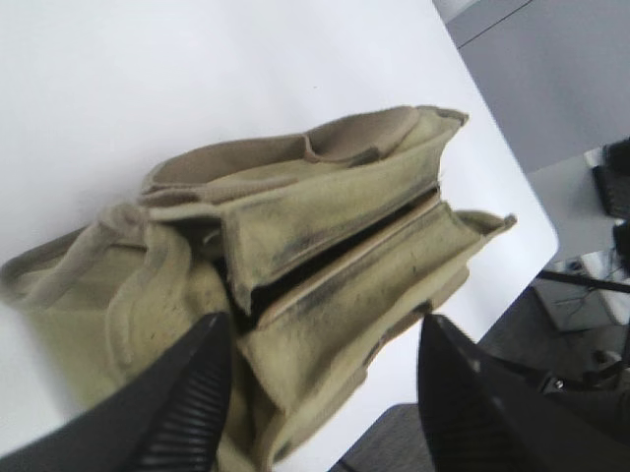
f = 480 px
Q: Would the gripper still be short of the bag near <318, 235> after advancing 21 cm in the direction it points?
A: No
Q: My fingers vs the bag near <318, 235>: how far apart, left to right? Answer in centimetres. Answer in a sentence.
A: The lateral shift required before the jaws line up with the bag near <318, 235> is 0.2 cm to the left.
